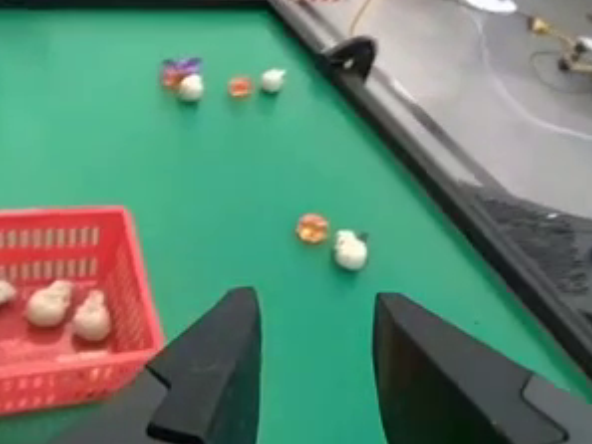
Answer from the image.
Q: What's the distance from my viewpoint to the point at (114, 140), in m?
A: 0.538
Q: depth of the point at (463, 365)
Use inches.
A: 3.0
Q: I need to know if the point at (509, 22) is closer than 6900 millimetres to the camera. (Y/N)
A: Y
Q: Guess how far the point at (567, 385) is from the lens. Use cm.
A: 47.3
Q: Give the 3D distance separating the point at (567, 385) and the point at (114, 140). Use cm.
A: 39.8
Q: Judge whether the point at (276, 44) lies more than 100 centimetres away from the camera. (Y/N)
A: N
